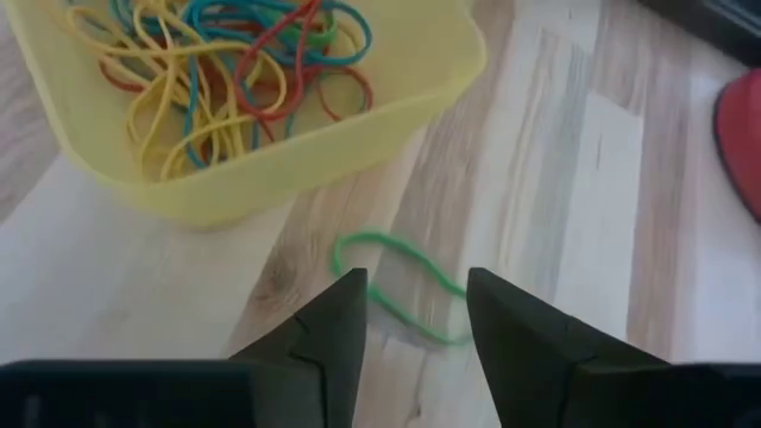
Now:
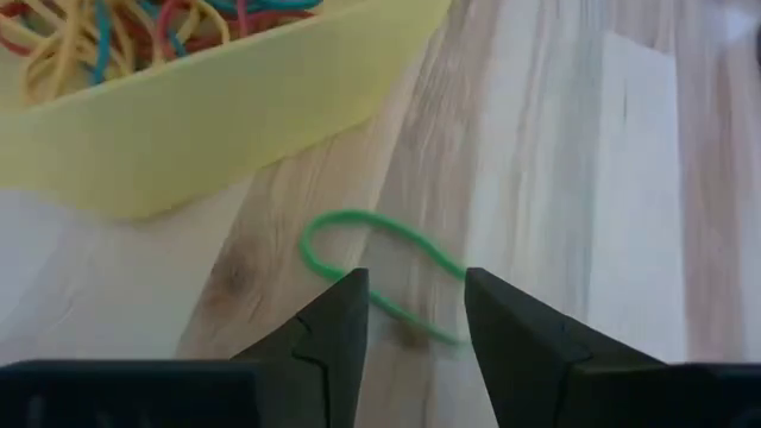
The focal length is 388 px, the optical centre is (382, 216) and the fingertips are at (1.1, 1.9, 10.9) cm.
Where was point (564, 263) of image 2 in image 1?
[536, 282]
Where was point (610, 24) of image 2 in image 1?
[594, 85]
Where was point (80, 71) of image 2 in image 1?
[173, 111]
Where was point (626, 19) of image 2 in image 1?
[607, 81]
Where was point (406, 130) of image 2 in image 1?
[418, 168]
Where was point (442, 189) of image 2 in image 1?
[444, 218]
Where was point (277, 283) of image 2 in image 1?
[311, 285]
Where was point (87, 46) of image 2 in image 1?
[180, 91]
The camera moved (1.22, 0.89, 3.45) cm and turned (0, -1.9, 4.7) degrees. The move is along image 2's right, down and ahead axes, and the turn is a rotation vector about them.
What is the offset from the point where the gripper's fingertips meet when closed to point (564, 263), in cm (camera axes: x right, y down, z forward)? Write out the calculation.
Match in image 1: (536, 282)
Lens distortion: small
Without the rotation = (536, 282) rotated by (0, 1.9, -4.7) degrees = (556, 269)
Parallax in x = 556 - 564 = -8 px, too small to triangulate
Depth ~ 15.0 cm
Right of the camera = (x - centre x) * depth / focal length = (564 - 382) * 15.0 / 388 = 7.0 cm
Down from the camera = (y - centre y) * depth / focal length = (263 - 216) * 15.0 / 388 = 1.8 cm
Offset = (right, down, depth) - fingertips = (7.0, 1.8, 15.0) - (1.1, 1.9, 10.9) = (5.9, -0.1, 4.1) cm
Would closing now pinch that exact spot? no
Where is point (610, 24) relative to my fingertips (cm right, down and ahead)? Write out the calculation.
Match in image 1: (594, 85)
Lens distortion: small
Without the rotation = (594, 85) rotated by (0, 1.9, -4.7) degrees = (599, 65)
Parallax in y = 65 - 24 = 41 px
Pixels from centre = 65 - 216 = -151 px
Depth = (focal length * move down - pixels from centre * move ahead) / parallax = (388 * 0.89 - (-151) * 3.45) / 41 = (345.32 - (-520.95)) / 41 = 866.27 / 41 = 21.1 cm
Right of the camera ~ 12.5 cm
Down from the camera ~ -10.6 cm
Offset = (right, down, depth) - fingertips = (12.5, -10.6, 21.1) - (1.1, 1.9, 10.9) = (11.4, -12.5, 10.2) cm
Would closing now pinch that exact spot? no
